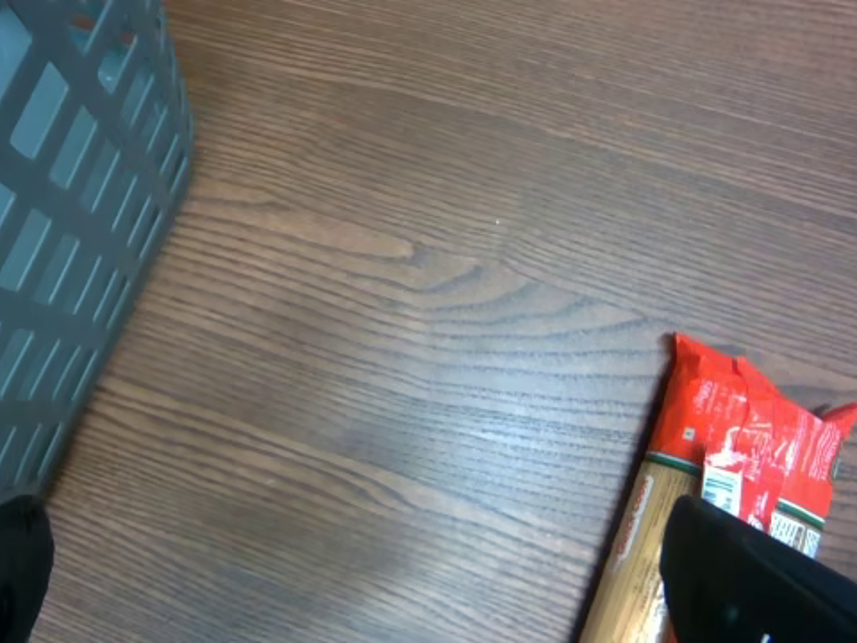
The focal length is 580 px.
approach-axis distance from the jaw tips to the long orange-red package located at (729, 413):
15.7 centimetres.
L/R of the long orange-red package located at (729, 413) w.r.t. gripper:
Right.
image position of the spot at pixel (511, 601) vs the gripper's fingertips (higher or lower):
Lower.
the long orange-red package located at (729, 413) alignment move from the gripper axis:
Right 18.2 centimetres and down 8.7 centimetres.
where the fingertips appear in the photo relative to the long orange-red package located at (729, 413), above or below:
Below.
